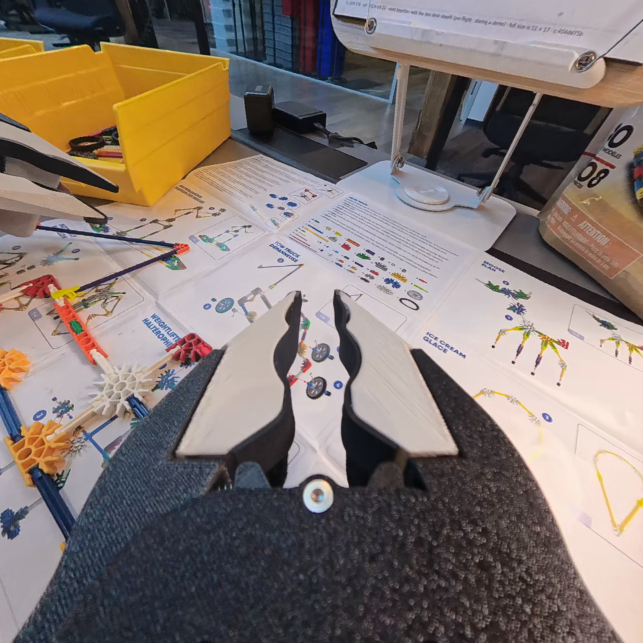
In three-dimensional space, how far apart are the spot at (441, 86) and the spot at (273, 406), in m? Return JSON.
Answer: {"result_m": 2.664}
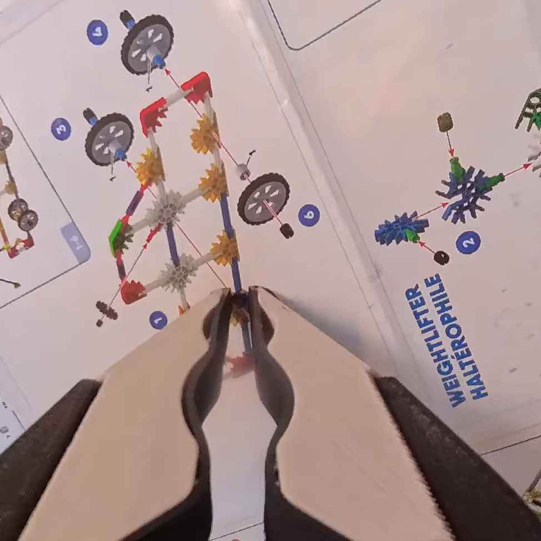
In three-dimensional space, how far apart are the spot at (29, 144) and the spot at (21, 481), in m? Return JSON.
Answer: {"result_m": 0.127}
